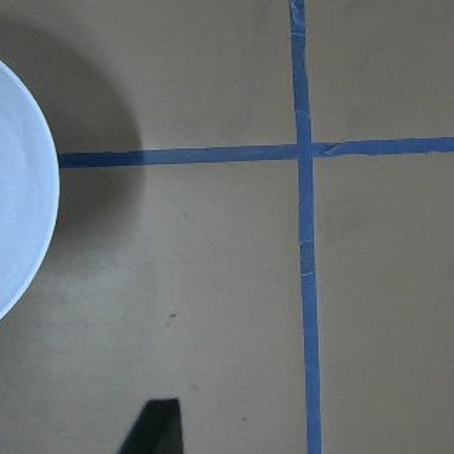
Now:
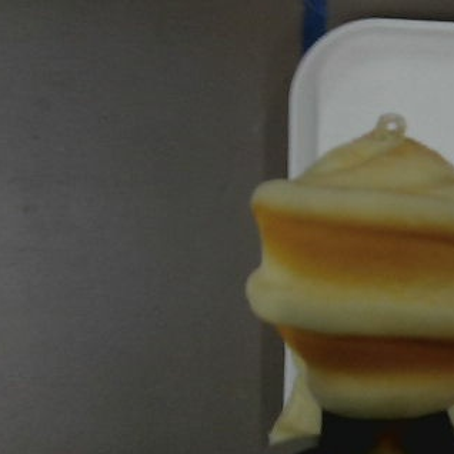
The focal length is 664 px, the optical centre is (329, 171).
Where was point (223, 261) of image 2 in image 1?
out of view
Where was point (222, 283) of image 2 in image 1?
out of view
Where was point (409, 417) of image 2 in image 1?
on the gripper
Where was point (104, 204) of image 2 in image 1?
out of view
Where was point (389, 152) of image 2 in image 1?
out of view
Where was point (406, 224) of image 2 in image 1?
out of view
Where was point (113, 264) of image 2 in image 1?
out of view
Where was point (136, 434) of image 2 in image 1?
out of view
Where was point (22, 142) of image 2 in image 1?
out of view
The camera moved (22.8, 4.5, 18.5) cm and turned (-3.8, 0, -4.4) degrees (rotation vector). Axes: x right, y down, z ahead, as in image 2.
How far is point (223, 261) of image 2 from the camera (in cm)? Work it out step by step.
Match in image 1: out of view, so can't triangulate
Depth ≈ 28.7 cm
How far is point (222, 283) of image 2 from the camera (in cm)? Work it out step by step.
Match in image 1: out of view, so can't triangulate
Depth ≈ 28.9 cm
